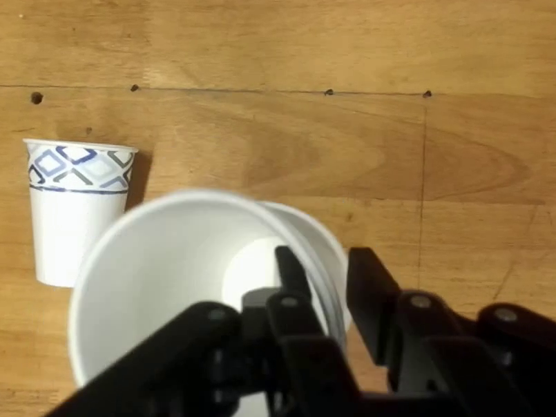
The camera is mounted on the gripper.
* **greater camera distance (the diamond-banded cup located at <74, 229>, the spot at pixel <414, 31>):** spot at pixel <414, 31>
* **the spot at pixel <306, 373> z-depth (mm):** 94
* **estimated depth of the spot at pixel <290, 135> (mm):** 375
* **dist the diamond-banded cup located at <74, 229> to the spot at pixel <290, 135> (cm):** 16.6
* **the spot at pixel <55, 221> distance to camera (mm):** 317
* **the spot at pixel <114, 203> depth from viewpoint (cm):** 33.2
